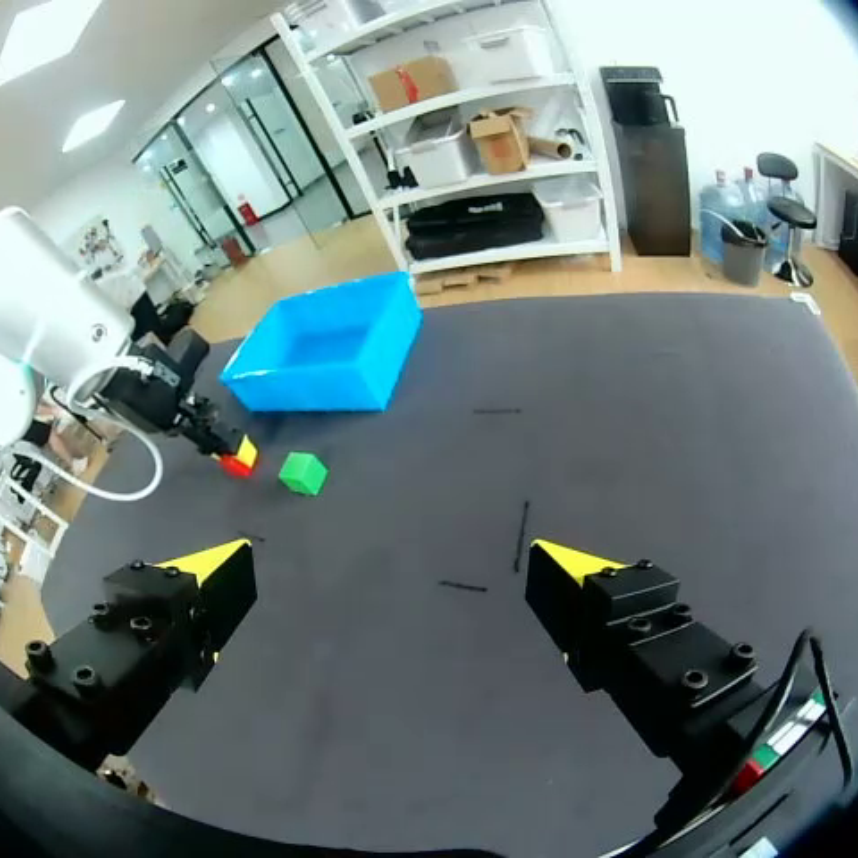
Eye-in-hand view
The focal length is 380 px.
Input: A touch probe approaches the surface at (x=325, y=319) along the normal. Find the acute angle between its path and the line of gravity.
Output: 85 deg
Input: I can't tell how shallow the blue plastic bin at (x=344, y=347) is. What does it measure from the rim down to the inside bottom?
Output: 70 mm
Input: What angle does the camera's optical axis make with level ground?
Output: 47 deg
